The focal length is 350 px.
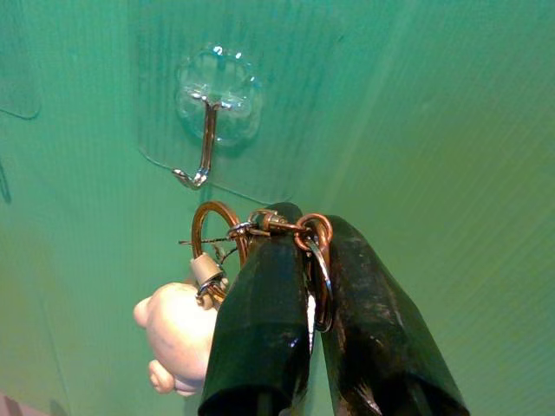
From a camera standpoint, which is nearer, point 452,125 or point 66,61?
point 452,125

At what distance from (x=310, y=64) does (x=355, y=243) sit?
5.5 cm

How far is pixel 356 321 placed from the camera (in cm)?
6.3

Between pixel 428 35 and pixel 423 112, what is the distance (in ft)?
0.068

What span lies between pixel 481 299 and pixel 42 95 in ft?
0.618

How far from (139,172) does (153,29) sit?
0.181 feet

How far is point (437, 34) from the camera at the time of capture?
0.090 metres

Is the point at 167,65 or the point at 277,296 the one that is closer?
the point at 277,296

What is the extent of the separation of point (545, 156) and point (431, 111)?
1.36 inches

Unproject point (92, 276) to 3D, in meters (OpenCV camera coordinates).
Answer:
(-0.100, 0.040, 0.189)

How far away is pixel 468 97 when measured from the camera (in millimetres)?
96

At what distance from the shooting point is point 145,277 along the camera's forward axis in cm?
17.5

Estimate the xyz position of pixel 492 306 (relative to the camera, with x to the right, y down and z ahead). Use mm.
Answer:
(83, 39, 131)

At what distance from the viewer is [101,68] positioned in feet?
0.398

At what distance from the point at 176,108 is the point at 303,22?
0.170ft

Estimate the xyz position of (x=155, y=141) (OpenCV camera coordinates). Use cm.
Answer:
(-4.5, -2.3, 13.0)

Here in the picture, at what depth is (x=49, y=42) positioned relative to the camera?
0.407 ft

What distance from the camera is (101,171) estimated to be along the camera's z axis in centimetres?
14.7

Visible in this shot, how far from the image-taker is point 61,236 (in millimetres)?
182

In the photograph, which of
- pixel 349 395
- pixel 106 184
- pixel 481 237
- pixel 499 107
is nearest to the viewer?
pixel 349 395

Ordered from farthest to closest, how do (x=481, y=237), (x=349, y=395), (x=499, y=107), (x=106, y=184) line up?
(x=106, y=184), (x=481, y=237), (x=499, y=107), (x=349, y=395)

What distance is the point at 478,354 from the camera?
0.145 metres

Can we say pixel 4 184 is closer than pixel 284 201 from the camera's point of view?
No
